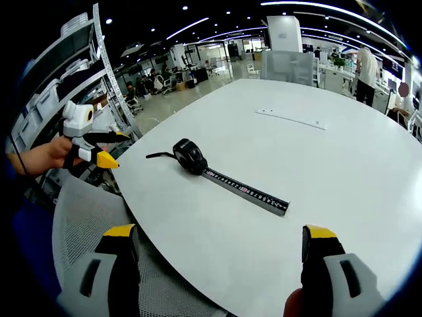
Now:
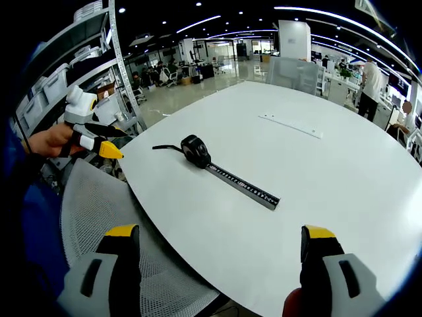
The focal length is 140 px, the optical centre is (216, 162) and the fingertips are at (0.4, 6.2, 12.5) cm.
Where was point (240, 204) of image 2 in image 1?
[243, 211]
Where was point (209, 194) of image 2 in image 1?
[207, 202]
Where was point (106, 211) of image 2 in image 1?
[100, 226]
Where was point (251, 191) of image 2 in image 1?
[255, 197]
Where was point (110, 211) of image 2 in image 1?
[104, 226]
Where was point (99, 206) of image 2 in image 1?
[92, 221]
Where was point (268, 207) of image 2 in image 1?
[277, 214]
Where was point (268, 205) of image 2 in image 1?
[276, 211]
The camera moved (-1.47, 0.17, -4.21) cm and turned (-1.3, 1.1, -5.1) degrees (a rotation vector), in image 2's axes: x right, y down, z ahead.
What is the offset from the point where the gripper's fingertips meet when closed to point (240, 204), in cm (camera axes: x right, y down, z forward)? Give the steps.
Same point in image 1: (243, 211)
Lens distortion: small
Without the rotation = (243, 211) rotated by (1.3, -1.1, 5.1) degrees = (236, 209)
Parallax in y = 209 - 204 = 5 px, too small to triangulate
Depth by eye: about 31.4 cm
Right of the camera: about 5.6 cm
Down from the camera: about 9.8 cm
Offset = (right, down, depth) - fingertips = (5.6, 9.8, 31.4) - (0.4, 6.2, 12.5) = (5.2, 3.6, 18.9) cm
Is that point where the fingertips would close? no
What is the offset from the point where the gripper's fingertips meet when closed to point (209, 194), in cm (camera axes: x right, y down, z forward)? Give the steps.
Same point in image 1: (207, 202)
Lens distortion: small
Without the rotation = (207, 202) rotated by (1.3, -1.1, 5.1) degrees = (201, 198)
Parallax in x = 201 - 209 = -8 px, too small to triangulate
Depth by eye: about 34.6 cm
Right of the camera: about -1.7 cm
Down from the camera: about 8.1 cm
Offset = (right, down, depth) - fingertips = (-1.7, 8.1, 34.6) - (0.4, 6.2, 12.5) = (-2.1, 1.9, 22.1) cm
Is that point where the fingertips would close? no
